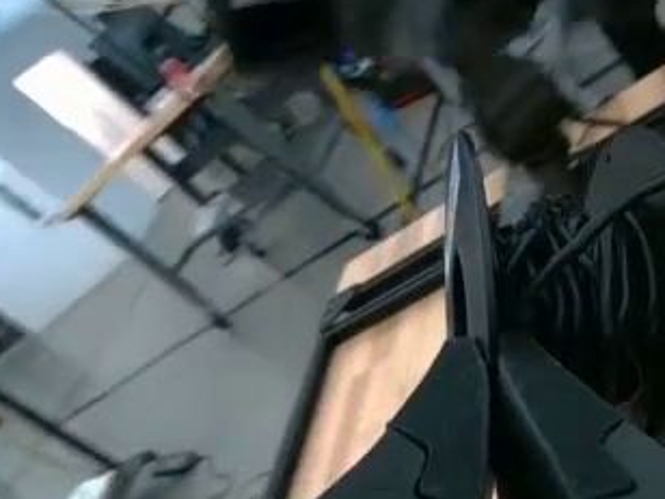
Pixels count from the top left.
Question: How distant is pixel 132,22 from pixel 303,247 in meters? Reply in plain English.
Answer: Roughly 1.68 meters.

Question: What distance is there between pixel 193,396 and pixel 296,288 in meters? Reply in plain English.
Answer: The distance is about 0.71 meters.

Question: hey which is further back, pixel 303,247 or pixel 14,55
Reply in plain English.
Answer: Pixel 14,55, it's more distant.

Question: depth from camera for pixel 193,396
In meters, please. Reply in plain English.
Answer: The depth is 3.48 meters.

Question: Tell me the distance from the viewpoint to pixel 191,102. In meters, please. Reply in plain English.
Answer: It's roughly 3.02 meters from the lens.

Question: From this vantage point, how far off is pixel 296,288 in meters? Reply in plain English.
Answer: Maybe 3.46 meters.

